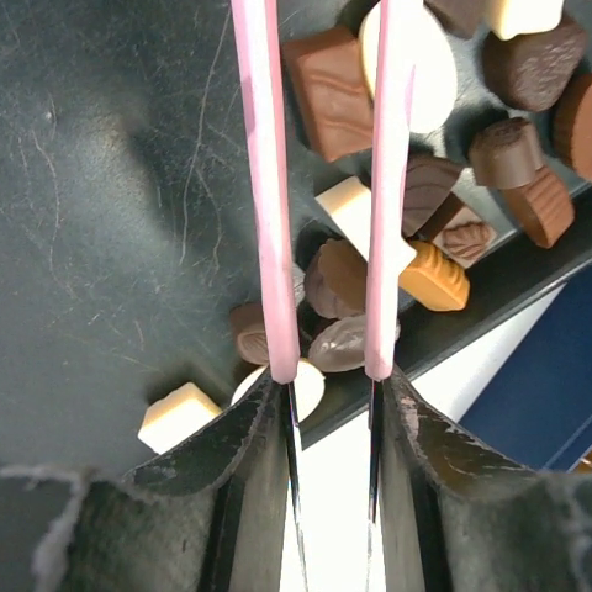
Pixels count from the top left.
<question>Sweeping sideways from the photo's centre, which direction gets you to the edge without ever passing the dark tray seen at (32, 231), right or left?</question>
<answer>right</answer>
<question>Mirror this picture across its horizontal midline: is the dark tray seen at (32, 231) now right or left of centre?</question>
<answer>left</answer>
